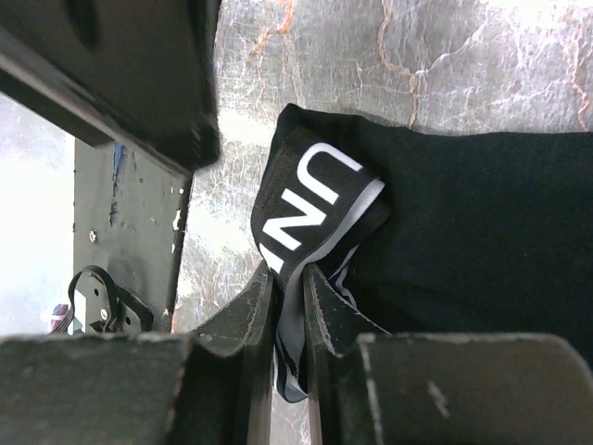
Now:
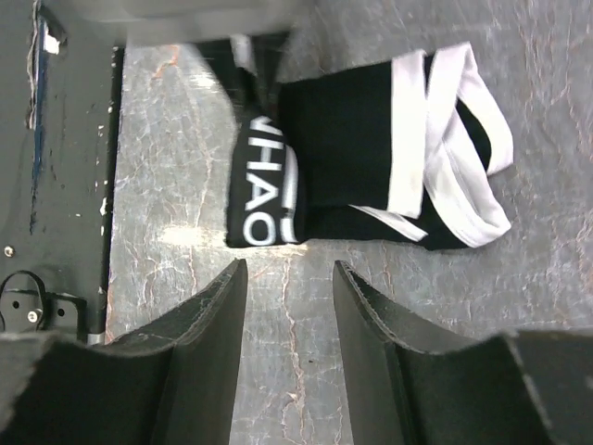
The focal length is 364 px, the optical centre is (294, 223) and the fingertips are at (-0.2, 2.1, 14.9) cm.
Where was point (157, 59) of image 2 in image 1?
[261, 21]
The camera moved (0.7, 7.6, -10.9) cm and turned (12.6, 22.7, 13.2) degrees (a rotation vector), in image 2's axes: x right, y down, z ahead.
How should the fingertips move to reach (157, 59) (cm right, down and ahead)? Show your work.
In image 1: (261, 21)
Lens distortion: small
Corrected for the turn = (261, 21) rotated by (-12.6, -22.7, -13.2) degrees = (72, 125)
Parallax in x = 72 - 157 = -85 px
Pixels from centre = 72 - 294 = -222 px
Depth = (focal length * move right - pixels from centre * move ahead) / parallax = (364 * 0.7 - (-222) * (-10.9)) / (-85) = (254.8 - 2419.8) / (-85) = -2165 / (-85) = 25.5 cm
Right of the camera ≈ -9.7 cm
Down from the camera ≈ -11.5 cm
Offset = (right, down, depth) - fingertips = (-9.7, -11.5, 25.5) - (-0.2, 2.1, 14.9) = (-9.5, -13.6, 10.6) cm
If I closed now, would that point be between the fingertips? no
